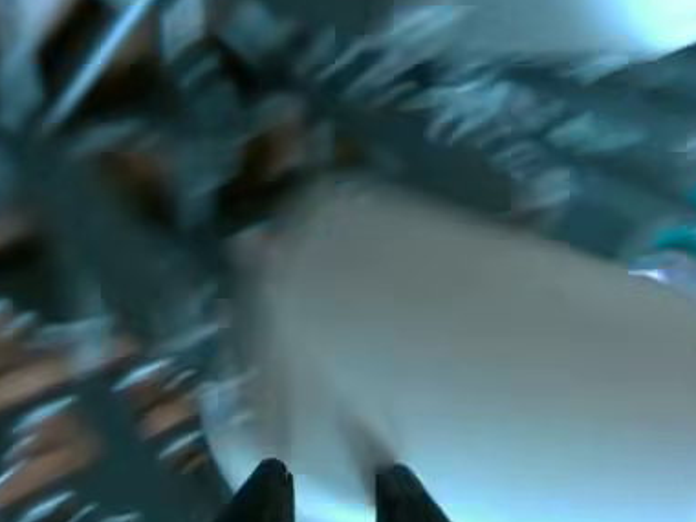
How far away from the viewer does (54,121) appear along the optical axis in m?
0.132

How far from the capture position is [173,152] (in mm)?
154

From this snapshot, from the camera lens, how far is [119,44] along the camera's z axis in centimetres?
13.4

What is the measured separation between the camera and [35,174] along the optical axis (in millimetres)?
135

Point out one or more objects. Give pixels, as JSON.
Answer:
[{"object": "cup", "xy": [537, 387]}]

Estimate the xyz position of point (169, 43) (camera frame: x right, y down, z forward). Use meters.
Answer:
(-0.042, -0.051, 0.141)

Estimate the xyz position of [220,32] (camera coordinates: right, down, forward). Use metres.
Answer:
(-0.031, -0.055, 0.145)

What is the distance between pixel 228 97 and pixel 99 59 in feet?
0.110

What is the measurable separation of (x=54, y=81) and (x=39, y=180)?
0.075ft

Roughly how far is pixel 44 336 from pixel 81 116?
6.2 cm

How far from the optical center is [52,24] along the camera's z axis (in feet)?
0.411

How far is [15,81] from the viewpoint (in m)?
0.125

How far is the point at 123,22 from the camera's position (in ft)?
0.434

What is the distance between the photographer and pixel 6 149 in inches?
5.05
